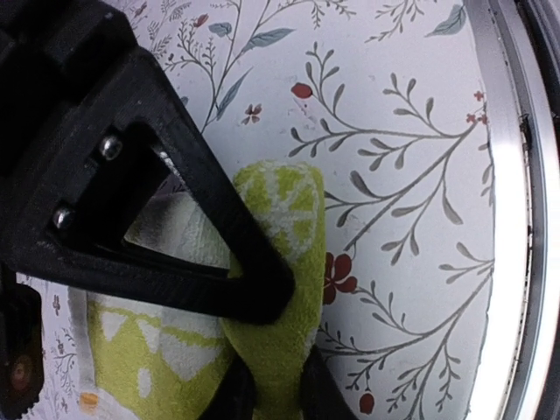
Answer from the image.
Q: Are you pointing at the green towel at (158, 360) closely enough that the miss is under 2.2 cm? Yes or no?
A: No.
